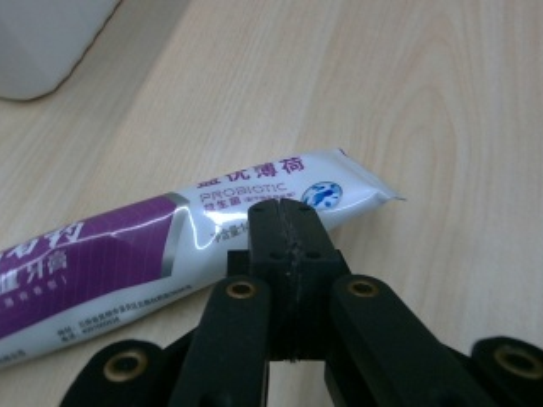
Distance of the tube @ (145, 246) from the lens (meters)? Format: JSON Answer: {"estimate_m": 0.101}
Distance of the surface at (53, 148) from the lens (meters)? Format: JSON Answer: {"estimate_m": 0.159}
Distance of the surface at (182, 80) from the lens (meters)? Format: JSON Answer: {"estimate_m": 0.171}
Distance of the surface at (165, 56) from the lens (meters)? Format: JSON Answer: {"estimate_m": 0.178}
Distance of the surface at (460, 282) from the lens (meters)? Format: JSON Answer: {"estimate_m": 0.126}
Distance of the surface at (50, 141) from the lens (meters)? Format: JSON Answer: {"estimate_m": 0.161}
